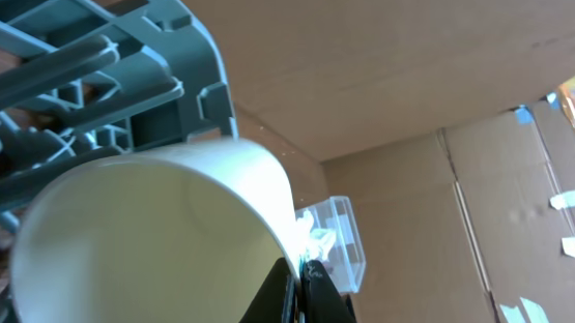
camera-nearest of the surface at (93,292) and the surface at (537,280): surface at (93,292)
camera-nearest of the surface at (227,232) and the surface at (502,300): surface at (227,232)
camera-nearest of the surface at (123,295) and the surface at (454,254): surface at (123,295)
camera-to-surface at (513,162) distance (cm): 113.4
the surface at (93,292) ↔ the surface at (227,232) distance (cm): 5.9
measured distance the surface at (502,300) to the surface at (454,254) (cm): 21.0
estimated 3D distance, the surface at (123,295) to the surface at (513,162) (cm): 131.5
